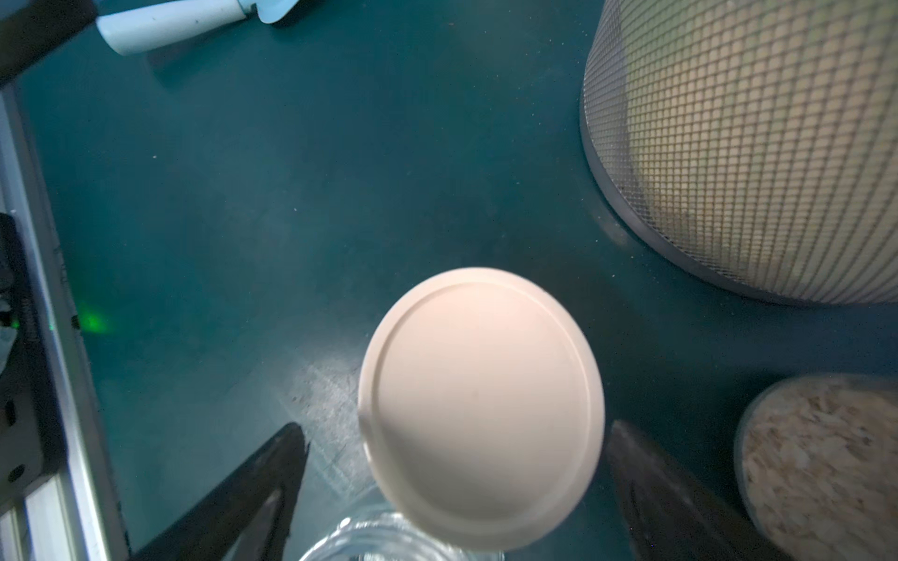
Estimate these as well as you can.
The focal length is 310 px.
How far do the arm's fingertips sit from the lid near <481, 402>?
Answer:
Approximately 0.6 inches.
